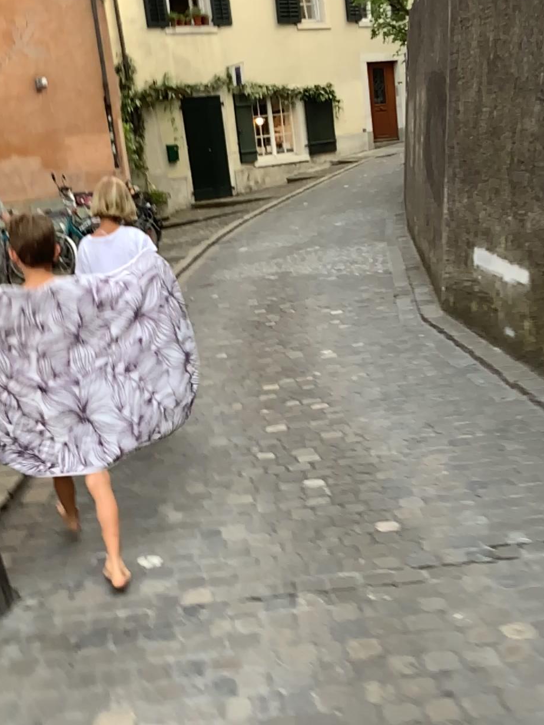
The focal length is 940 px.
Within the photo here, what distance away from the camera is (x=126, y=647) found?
2690mm

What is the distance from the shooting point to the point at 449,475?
381 centimetres

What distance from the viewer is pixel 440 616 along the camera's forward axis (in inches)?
108

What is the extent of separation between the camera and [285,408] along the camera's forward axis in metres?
4.87

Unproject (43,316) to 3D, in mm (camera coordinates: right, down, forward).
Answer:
(-743, -149, 3018)

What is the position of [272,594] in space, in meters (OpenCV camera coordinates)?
(0.00, 0.74, 2.96)

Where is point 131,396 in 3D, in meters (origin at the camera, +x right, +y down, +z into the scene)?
(-0.48, 0.11, 3.16)

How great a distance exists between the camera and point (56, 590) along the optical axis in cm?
309

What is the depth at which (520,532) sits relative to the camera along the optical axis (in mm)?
3234

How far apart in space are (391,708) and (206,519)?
1428 millimetres

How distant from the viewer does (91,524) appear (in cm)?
357

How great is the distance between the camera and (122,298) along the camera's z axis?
3.16 meters

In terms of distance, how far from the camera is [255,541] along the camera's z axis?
337 centimetres
